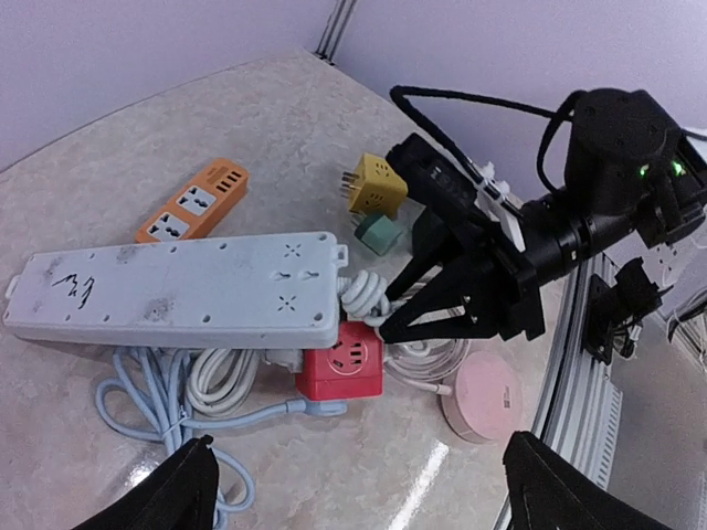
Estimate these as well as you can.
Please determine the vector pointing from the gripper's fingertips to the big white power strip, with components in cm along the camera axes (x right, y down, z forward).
-6.5, -3.4, 14.9
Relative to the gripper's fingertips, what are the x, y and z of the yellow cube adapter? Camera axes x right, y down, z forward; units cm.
2.3, -14.8, 39.0
